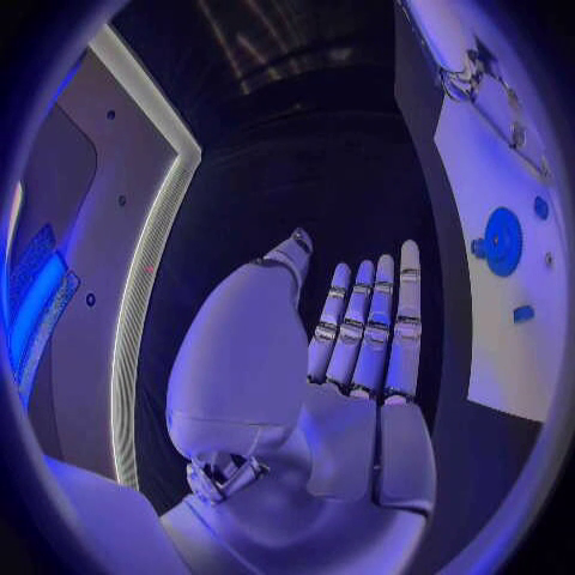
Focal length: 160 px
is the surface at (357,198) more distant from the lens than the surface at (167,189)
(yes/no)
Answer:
no
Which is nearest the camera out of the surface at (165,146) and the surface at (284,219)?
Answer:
Closer: the surface at (284,219)
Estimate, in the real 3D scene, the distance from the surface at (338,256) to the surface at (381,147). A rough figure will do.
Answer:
They're about 646 millimetres apart.
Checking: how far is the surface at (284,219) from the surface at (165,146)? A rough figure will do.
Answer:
It's about 1402 millimetres.
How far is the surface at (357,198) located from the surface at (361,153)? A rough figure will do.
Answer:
My estimate is 284 millimetres.
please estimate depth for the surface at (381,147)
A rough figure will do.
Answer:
Around 728 millimetres.
